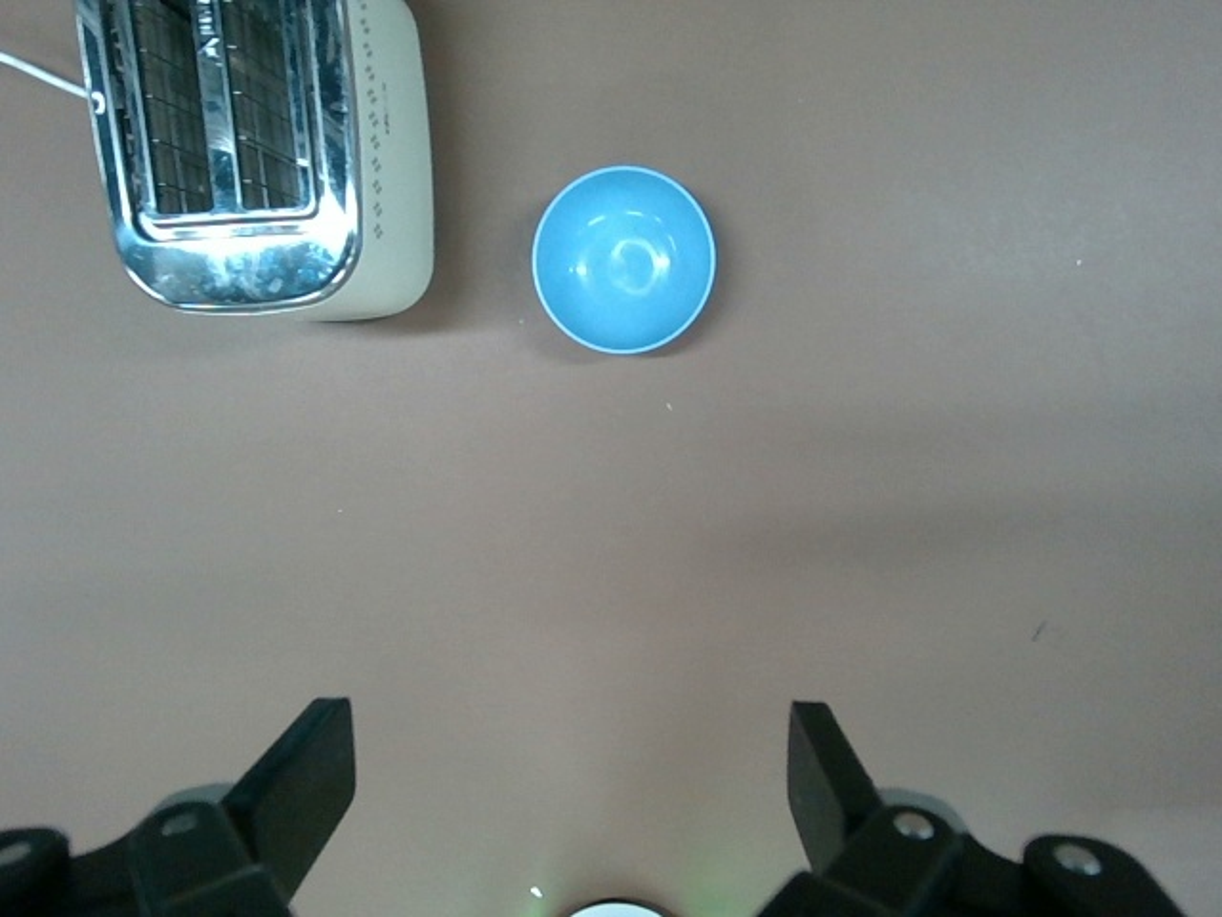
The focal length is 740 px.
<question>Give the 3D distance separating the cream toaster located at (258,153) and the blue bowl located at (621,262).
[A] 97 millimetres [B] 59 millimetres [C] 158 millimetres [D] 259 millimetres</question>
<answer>[D]</answer>
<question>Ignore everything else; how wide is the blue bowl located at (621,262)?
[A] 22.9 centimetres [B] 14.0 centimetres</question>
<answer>[B]</answer>
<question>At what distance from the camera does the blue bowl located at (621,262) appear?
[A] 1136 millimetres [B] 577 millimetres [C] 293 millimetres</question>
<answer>[B]</answer>
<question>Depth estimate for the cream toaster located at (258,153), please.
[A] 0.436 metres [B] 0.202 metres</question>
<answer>[A]</answer>
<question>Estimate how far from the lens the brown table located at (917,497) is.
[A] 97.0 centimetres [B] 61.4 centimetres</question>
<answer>[B]</answer>
